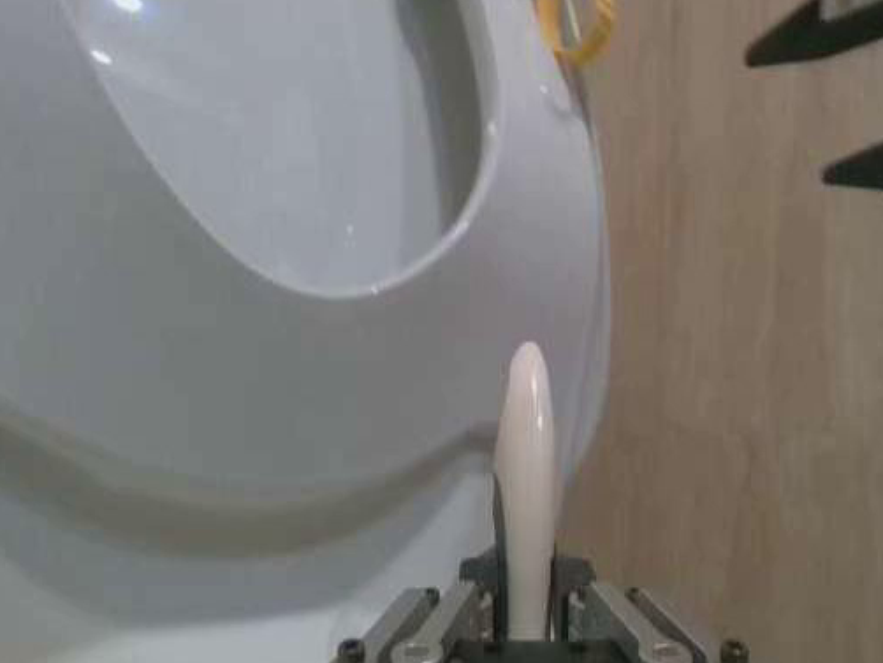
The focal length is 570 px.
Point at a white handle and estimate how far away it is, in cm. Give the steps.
Location: (526, 442)
Edges: (499, 493), (555, 490)
Size in the image = √((555 − 499)² + (493 − 490)²) = 56 px
Physical size ≈ 1.8 cm
Distance from the camera = focal length × physical size ÷ size in the image = 570 × 1.8 ÷ 56 = 18.3 cm
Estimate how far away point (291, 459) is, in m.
0.238
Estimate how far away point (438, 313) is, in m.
0.269
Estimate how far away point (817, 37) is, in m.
0.228
